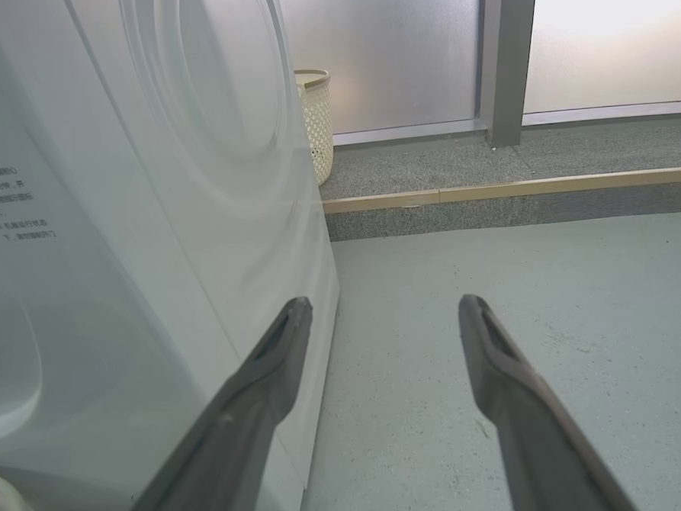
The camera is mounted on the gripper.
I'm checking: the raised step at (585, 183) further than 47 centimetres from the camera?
Yep.
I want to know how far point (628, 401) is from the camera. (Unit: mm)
About 509 millimetres from the camera.
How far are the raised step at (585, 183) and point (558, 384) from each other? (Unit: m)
It comes to 0.533 metres.
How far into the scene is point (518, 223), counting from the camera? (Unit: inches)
I'd say 36.3 inches.
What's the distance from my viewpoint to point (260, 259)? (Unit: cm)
Looks like 40.5 centimetres.
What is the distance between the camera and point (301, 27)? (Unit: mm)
Close to 1033 millimetres.
